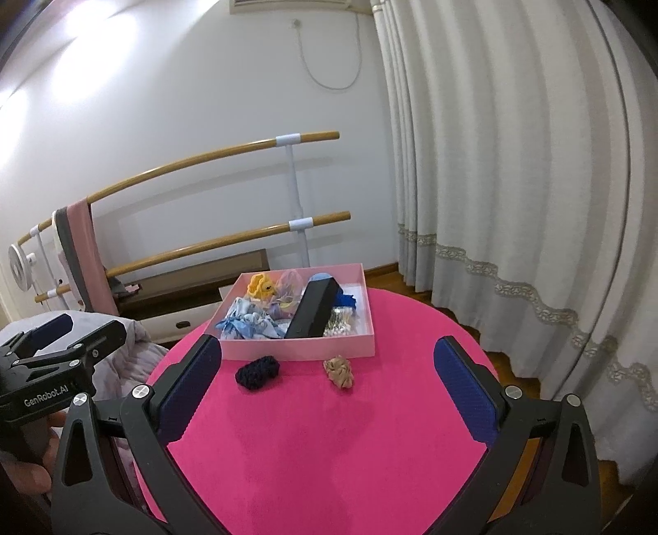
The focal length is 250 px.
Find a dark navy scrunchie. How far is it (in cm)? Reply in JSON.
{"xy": [258, 371], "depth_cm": 34.4}
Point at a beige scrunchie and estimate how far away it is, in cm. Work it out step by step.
Pixel: (338, 371)
Opposite edges: (327, 377), (351, 370)
Span in the image = √((351 - 327)² + (377 - 370)²) = 25 px
True span ≈ 3.4 cm
Depth = focal length · true span / span in the image = 250 · 3.4 / 25 = 34.0 cm
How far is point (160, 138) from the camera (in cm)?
119.4
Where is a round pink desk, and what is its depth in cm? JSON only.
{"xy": [329, 445], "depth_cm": 24.8}
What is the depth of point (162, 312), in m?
1.354
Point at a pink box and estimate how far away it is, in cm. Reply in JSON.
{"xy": [304, 350], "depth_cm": 37.3}
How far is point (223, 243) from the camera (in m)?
1.315
